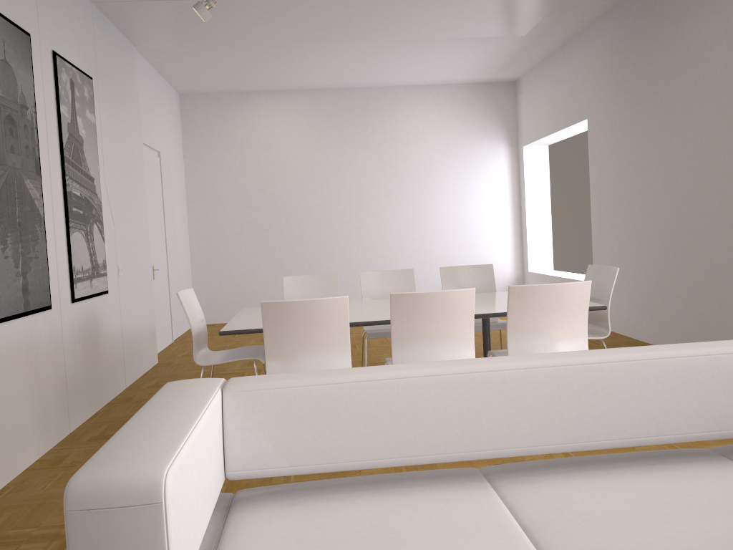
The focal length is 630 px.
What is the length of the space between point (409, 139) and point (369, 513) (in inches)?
339

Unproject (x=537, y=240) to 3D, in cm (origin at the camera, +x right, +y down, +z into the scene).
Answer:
(266, -33, 985)

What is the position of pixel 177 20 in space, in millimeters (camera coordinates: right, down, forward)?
(-1755, -2236, 5884)

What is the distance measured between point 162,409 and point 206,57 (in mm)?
6951

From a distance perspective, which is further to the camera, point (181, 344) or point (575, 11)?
point (181, 344)

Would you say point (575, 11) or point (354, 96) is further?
point (354, 96)

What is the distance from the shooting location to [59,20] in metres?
4.60

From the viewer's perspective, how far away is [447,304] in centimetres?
347

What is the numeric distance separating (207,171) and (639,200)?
20.2 feet

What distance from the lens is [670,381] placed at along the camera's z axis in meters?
1.86

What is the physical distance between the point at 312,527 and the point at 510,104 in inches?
364

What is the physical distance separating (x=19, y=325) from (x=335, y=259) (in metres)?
6.33

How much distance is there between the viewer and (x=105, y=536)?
1.12 meters

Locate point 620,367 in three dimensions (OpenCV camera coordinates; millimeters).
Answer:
(746, 309, 1861)

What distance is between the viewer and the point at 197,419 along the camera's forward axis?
148 centimetres

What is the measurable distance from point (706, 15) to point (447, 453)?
4.91m

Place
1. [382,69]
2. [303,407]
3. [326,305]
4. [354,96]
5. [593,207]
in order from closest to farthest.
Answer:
[303,407], [326,305], [593,207], [382,69], [354,96]

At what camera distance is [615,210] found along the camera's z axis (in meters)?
6.89

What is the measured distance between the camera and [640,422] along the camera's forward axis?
184 centimetres

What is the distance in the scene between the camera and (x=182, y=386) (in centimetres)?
181

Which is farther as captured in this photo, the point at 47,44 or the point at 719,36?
the point at 719,36

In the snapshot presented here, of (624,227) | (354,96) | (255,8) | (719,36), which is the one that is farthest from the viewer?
(354,96)

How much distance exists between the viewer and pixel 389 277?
18.1ft
